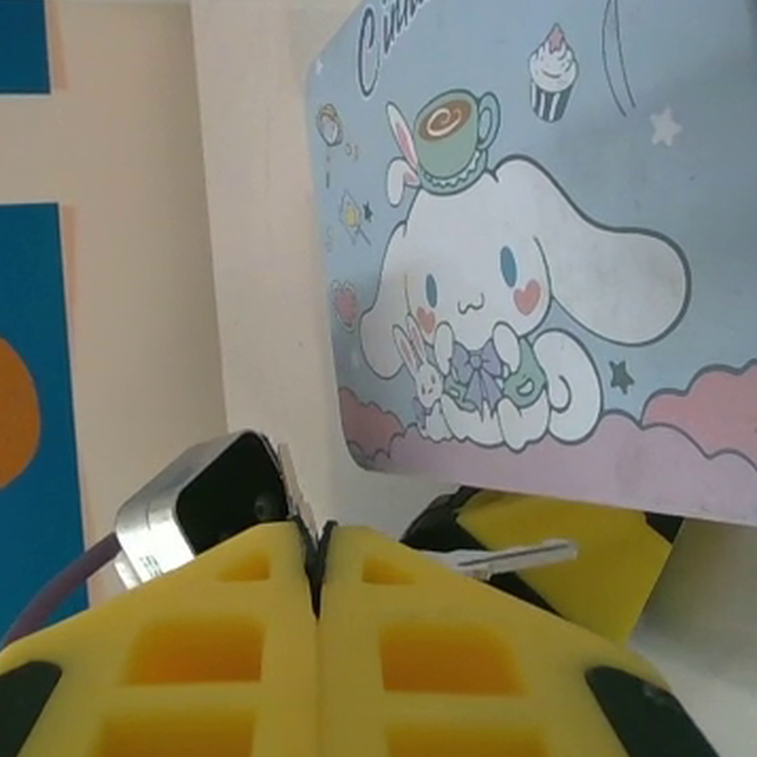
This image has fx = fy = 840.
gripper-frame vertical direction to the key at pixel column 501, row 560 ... down
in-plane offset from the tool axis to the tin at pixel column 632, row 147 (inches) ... 2.1 to the right; 1.1 up
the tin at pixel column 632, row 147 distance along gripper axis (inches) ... 2.6
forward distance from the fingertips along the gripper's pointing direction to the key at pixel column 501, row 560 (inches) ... 3.7
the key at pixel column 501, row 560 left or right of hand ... right
